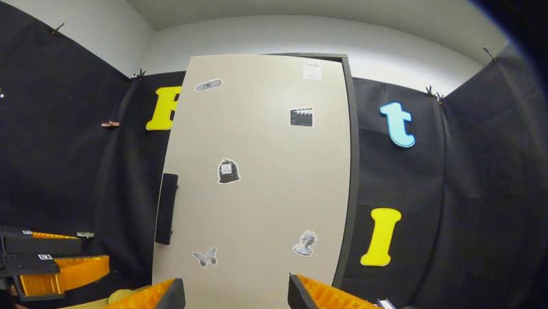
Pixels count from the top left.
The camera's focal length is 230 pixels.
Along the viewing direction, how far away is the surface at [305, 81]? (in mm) Roughly 456 mm from the viewpoint.
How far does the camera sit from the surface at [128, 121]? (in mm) Its depth is about 990 mm.
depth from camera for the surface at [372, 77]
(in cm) Depth: 113 cm.
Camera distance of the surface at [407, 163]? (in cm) The camera is 90 cm from the surface at [407, 163].
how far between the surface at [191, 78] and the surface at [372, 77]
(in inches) Somewhere around 42 in.
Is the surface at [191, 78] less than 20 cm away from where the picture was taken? No
